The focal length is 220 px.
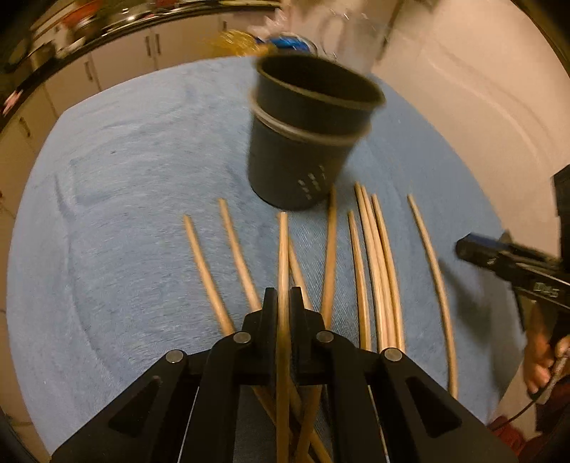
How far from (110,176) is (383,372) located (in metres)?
0.261

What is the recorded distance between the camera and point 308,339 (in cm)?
8.3

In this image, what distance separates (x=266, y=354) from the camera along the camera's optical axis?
7.5 cm

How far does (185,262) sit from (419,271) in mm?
197

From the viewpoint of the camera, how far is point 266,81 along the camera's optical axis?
95mm

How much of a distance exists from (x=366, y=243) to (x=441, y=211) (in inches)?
5.28

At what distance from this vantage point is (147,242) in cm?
14.8

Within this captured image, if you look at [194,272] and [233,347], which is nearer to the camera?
[233,347]

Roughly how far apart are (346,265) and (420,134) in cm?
29.7

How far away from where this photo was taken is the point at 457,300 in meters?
0.166

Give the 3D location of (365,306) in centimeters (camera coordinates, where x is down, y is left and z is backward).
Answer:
(5.0, -6.0, -14.8)

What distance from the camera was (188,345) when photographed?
0.123 metres

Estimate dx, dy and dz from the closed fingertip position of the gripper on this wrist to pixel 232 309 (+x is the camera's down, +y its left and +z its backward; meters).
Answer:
(0.013, 0.034, -0.008)

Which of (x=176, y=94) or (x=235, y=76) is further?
(x=235, y=76)

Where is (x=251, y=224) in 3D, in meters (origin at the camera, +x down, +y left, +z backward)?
(-0.010, 0.025, -0.168)

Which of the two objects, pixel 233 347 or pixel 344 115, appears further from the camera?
pixel 344 115

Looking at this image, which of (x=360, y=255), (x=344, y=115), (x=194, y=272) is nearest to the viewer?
(x=344, y=115)

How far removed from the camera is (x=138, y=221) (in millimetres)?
153

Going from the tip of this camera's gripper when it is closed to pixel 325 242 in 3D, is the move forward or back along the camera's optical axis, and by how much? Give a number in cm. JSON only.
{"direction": "forward", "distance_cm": 4.1}

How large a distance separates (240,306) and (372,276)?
0.332 ft

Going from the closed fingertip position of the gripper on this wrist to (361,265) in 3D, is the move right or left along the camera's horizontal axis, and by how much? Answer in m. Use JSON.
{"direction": "right", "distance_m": 0.061}

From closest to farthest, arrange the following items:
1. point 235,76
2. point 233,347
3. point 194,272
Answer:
point 233,347
point 194,272
point 235,76

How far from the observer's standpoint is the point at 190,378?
0.063 meters

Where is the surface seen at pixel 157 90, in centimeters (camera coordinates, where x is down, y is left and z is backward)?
(-23.0, 19.7, -24.3)

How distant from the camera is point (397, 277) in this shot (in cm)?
16.7

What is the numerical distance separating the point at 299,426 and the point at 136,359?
11.9 cm

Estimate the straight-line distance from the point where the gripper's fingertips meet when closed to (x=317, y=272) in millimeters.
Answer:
40
